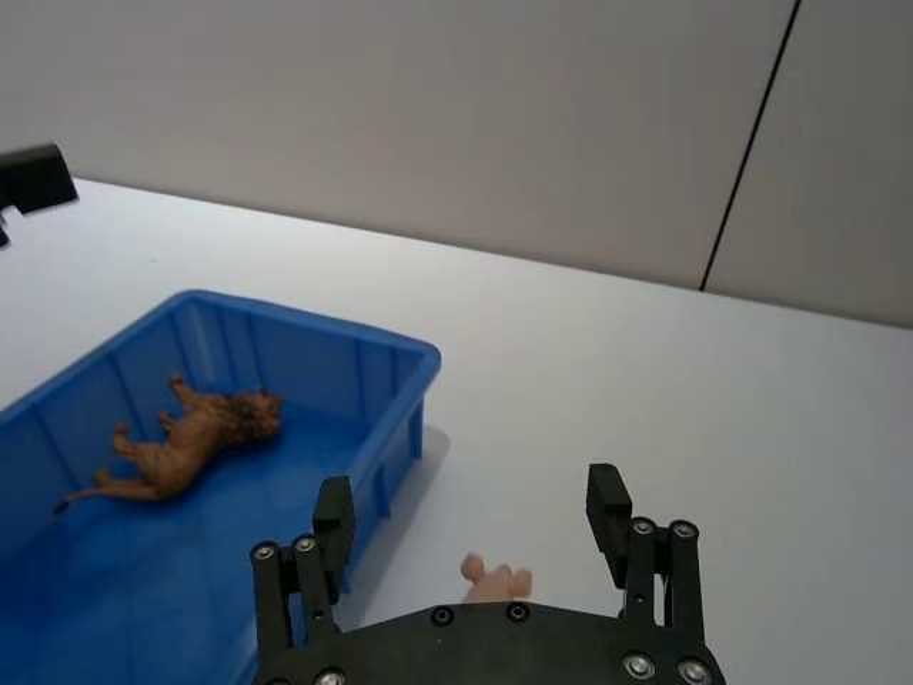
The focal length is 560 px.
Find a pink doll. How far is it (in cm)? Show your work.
Pixel: (495, 578)
Opposite edges: (464, 578), (532, 578)
Size in the image = 532 − 464 = 68 px
True size ≈ 2.9 cm
Depth = focal length × true size / size in the image = 560 × 2.9 / 68 = 23.9 cm
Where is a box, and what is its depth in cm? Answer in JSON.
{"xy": [307, 318], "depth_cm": 33.7}
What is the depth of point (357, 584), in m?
0.277
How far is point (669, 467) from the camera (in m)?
0.351
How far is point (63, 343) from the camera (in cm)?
42.6
